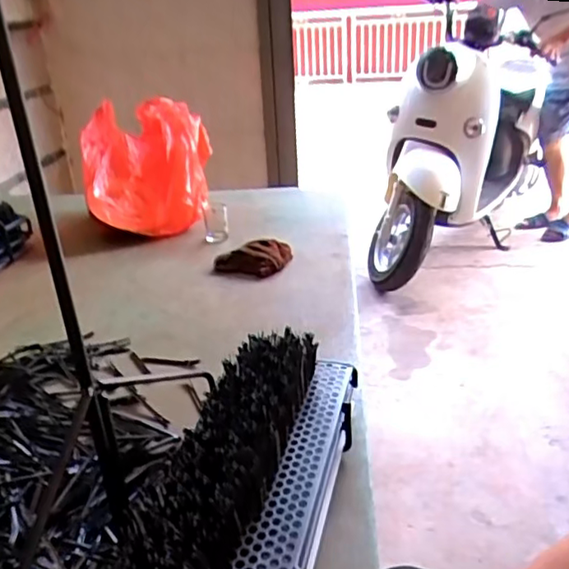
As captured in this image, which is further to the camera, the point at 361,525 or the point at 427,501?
the point at 427,501

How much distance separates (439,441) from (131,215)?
926 millimetres

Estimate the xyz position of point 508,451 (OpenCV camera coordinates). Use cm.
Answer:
(55.4, 41.1, 149.9)

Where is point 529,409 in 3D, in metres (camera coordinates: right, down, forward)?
(0.652, 0.334, 1.618)

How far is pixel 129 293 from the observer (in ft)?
3.489

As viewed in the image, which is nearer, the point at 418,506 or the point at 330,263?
the point at 330,263

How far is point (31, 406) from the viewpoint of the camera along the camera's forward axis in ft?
2.544

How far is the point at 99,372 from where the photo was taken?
0.857 m

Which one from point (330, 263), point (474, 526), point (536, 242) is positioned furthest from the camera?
point (536, 242)

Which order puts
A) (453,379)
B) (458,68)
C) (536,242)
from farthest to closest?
(536,242) → (458,68) → (453,379)

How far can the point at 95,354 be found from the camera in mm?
899

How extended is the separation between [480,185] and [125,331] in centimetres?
191.3

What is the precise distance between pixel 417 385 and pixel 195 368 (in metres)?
1.014

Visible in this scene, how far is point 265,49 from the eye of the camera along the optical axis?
1759 millimetres

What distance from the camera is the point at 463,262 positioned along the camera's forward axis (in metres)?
2.408

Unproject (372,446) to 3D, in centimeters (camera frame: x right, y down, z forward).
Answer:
(21.5, 39.7, 149.1)

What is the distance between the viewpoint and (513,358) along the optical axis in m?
1.841

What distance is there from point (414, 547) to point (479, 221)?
5.625 ft

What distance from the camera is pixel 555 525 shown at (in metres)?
1.261

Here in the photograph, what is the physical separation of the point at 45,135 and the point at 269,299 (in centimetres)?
141.4

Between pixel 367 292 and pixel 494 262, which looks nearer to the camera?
pixel 367 292

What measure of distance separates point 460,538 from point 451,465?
0.770 ft

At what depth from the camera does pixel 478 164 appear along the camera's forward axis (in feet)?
7.792
